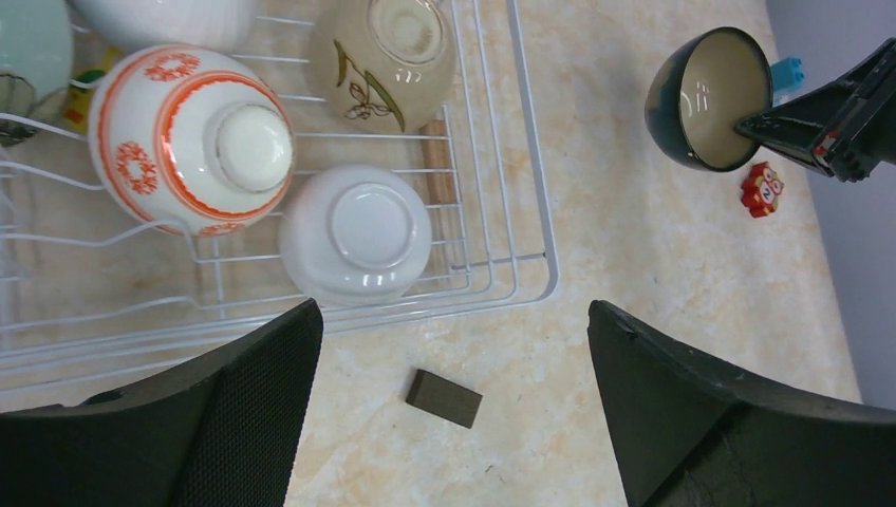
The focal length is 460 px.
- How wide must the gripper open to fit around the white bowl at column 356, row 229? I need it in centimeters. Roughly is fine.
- 10 centimeters
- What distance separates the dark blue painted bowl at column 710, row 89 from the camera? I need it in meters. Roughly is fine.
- 0.42 meters
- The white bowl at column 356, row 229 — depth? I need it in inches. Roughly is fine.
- 12 inches
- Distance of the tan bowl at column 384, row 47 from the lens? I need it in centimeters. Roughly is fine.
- 31 centimeters
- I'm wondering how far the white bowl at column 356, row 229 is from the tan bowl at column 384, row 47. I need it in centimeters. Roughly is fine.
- 13 centimeters
